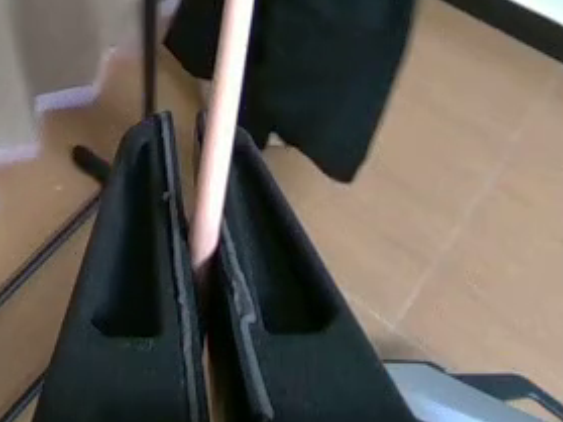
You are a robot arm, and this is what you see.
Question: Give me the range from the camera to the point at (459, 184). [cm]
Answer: 144

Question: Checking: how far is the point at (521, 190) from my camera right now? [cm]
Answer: 145

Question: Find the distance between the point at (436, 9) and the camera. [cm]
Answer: 169

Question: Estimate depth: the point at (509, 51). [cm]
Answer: 164

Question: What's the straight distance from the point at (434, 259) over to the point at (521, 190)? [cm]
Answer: 25

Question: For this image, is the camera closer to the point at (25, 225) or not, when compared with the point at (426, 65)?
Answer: yes

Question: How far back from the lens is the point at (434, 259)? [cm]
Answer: 134

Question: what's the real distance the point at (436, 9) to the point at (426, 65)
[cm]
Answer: 19

